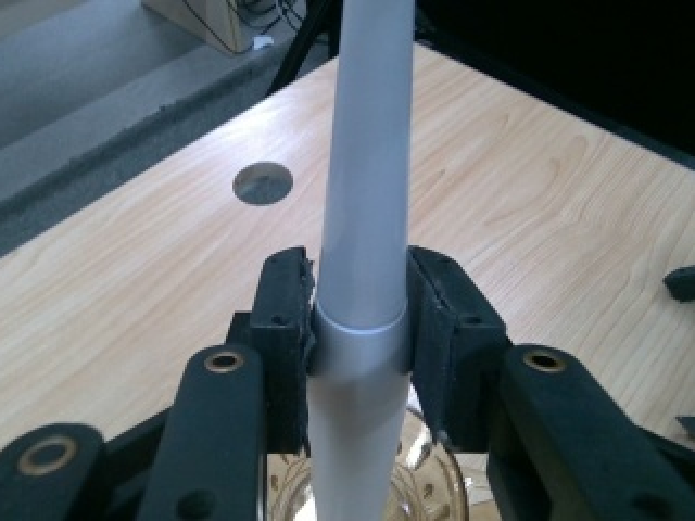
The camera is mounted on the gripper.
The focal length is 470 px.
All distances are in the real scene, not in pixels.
Straight-line distance, the point at (639, 72) to the point at (85, 298): 118.8 centimeters.
The rod seen at (368, 218) has a depth from the camera of 8.9 centimeters.
The point at (680, 211) appears at a camera distance of 37.3 centimeters.
The nearer to the camera, of the point at (85, 298) and the point at (244, 103), is the point at (85, 298).
The camera is separated from the point at (316, 163) by 39.7 centimeters.
Out of the point at (92, 439) and the point at (44, 198), closest to the camera is the point at (92, 439).
